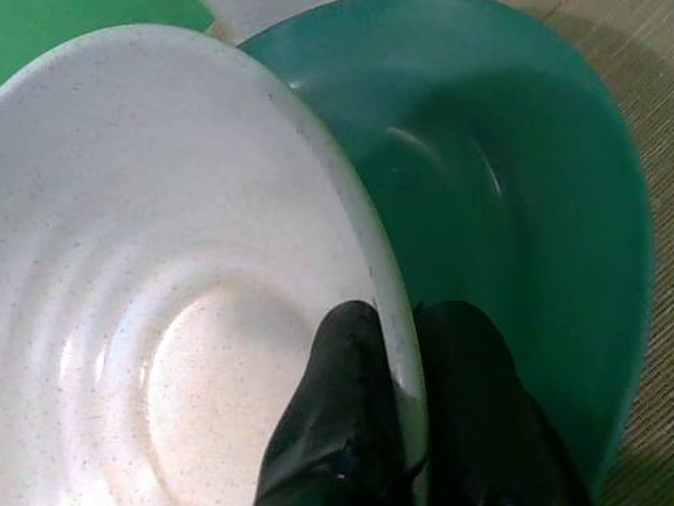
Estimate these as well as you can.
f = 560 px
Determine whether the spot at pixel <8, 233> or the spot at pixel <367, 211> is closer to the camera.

The spot at pixel <367, 211>

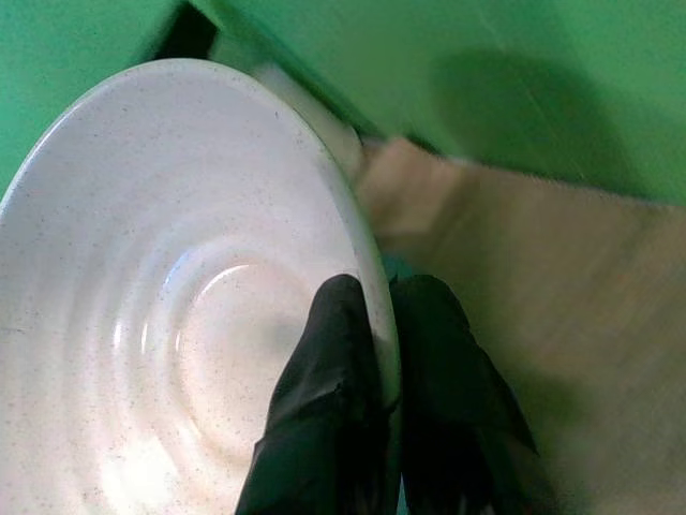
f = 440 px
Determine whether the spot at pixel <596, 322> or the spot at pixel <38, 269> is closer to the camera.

The spot at pixel <38, 269>

